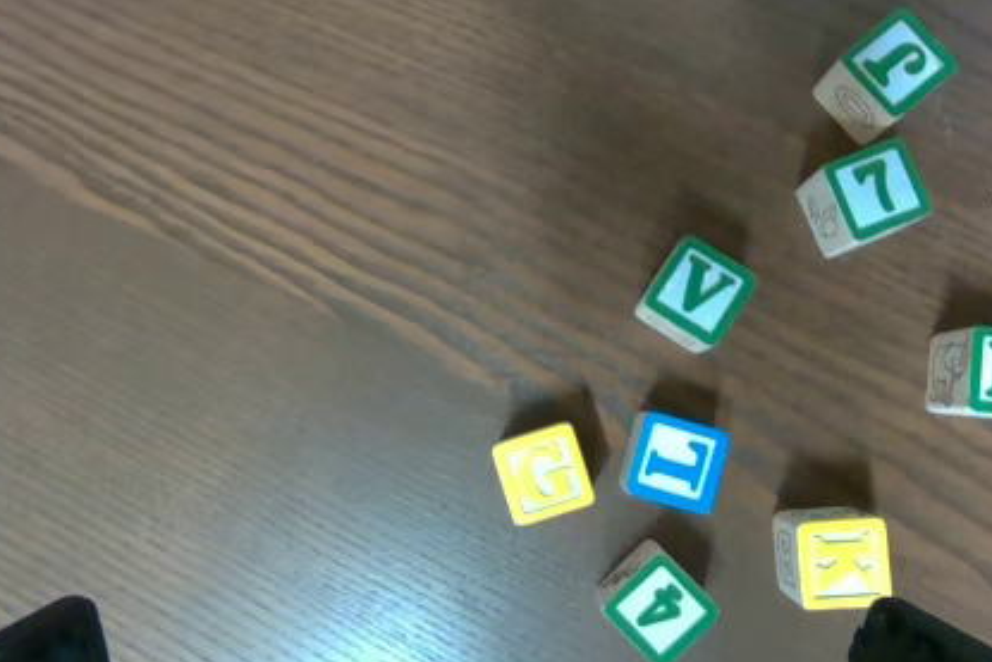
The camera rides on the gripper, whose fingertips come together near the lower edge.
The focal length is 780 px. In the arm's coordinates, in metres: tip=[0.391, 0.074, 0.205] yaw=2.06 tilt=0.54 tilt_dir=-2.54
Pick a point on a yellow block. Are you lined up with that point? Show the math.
Yellow block: pixel (539, 457)
Spot straight below the gripper: (503, 505)
Gap right in the picture ≈ 0.012 m
Gap up in the picture ≈ 0.018 m
Picture right, in the arm's axes = (cos(yaw), sin(yaw)) = (cos(2.06), sin(2.06)) = (-0.470, 0.883)
Picture up, in the arm's axes = (-sin(yaw), cos(yaw)) = (-0.883, -0.470)
Move = gap right × picture right + gap up × picture up = 0.012 × (-0.470, 0.883) + 0.018 × (-0.883, -0.470) = (-0.022, 0.002) m
Target = tip + move = (0.391, 0.074) + (-0.022, 0.002) = (0.369, 0.076) m
Length of the move = √((-0.022)² + 0.002²) = 0.022 m
Lined up (within 0.02 m)? 0.022 ≥ 0.02, so no
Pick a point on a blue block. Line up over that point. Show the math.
Blue block: pixel (675, 457)
Spot straight below the gripper: (503, 505)
Gap right in the picture ≈ 0.059 m
Gap up in the picture ≈ 0.017 m
Picture right, in the arm's axes = (cos(yaw), sin(yaw)) = (cos(2.06), sin(2.06)) = (-0.470, 0.883)
Picture up, in the arm's axes = (-sin(yaw), cos(yaw)) = (-0.883, -0.470)
Move = gap right × picture right + gap up × picture up = 0.059 × (-0.470, 0.883) + 0.017 × (-0.883, -0.470) = (-0.043, 0.044) m
Target = tip + move = (0.391, 0.074) + (-0.043, 0.044) = (0.348, 0.118) m
Length of the move = √((-0.043)² + 0.044²) = 0.062 m
Already lined up (within 0.02 m)? 0.062 ≥ 0.02, so no
